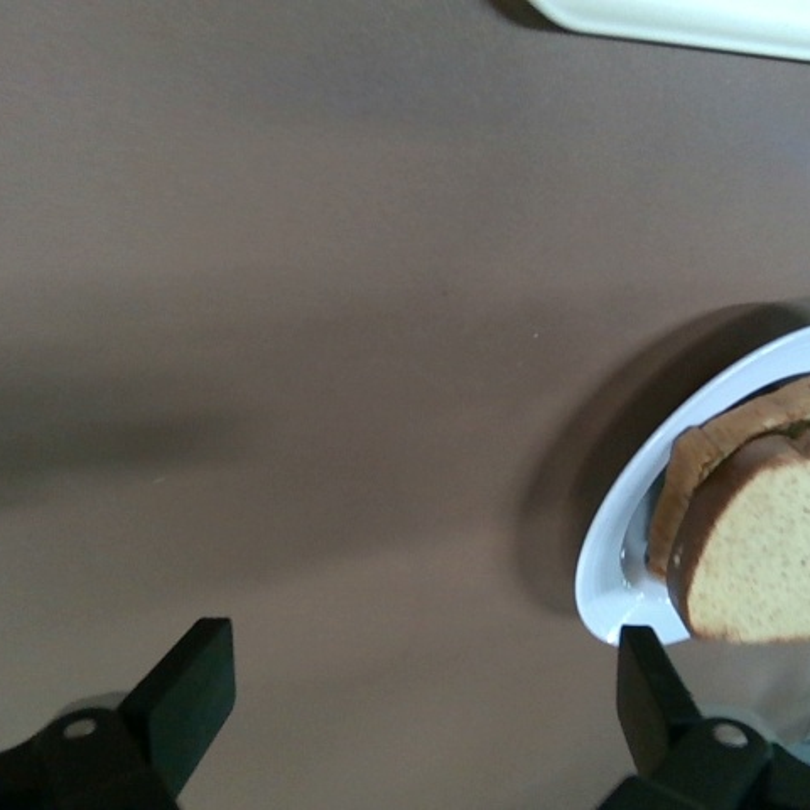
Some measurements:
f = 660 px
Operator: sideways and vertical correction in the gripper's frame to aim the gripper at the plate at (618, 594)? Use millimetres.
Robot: 91 mm right, 51 mm down
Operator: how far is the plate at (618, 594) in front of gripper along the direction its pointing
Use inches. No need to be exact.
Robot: 7 in
